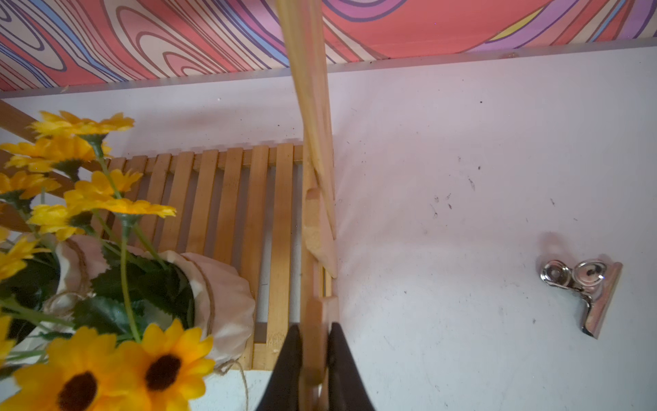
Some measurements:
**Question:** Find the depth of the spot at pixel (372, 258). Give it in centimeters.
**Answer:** 23.6 cm

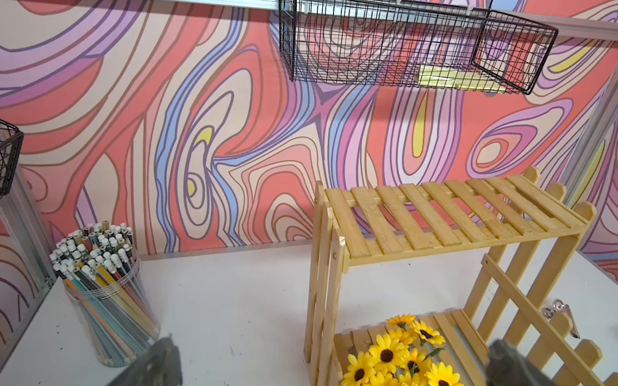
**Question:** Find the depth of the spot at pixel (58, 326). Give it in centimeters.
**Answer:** 51.7 cm

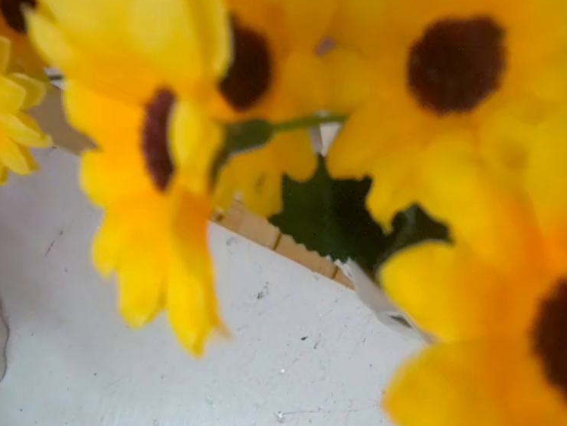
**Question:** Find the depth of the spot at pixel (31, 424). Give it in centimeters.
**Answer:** 29.6 cm

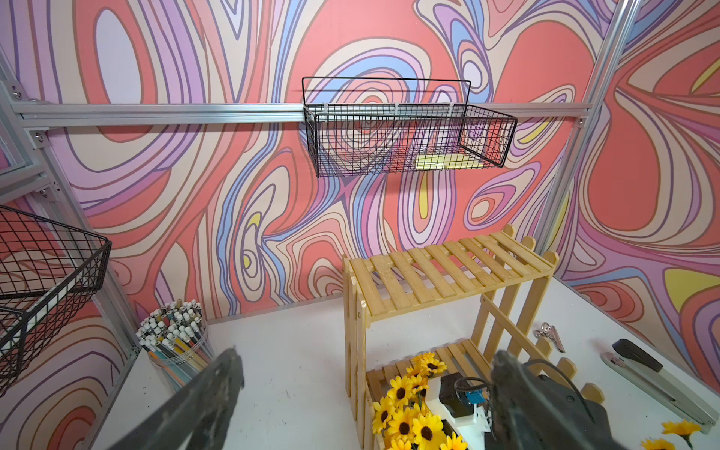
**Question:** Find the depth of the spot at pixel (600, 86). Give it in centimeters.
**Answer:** 66.6 cm

